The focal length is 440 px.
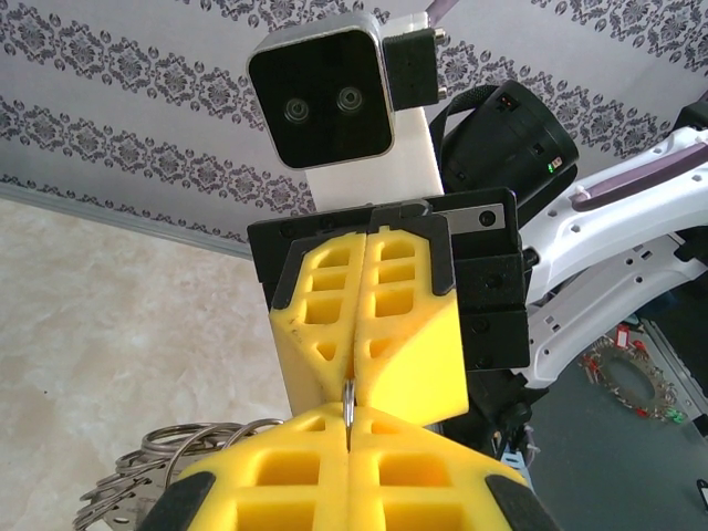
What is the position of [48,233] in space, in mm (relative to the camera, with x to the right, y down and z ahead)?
(-410, -48, 592)

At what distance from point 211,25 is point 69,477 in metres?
0.530

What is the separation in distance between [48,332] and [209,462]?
20.84 inches

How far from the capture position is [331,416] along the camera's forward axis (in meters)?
0.084

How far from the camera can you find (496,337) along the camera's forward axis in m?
0.162

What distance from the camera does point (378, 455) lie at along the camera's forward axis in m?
0.070

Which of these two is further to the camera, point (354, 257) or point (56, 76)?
point (56, 76)

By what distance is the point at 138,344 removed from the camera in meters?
0.515

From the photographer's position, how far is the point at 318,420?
0.083m

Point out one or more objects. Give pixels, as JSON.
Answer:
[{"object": "wire", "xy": [350, 405]}, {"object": "loose rings", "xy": [155, 465]}]

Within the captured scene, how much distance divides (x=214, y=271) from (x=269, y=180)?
17.0 cm

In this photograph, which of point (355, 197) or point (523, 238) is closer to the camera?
point (355, 197)

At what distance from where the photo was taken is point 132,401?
18.30 inches

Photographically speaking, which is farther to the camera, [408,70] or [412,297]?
[408,70]

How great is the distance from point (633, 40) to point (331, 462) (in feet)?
2.297

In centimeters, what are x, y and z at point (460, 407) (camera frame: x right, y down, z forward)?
(3.0, 3.6, 11.3)

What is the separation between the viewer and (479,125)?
0.733ft

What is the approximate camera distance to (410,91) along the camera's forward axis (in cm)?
14.5
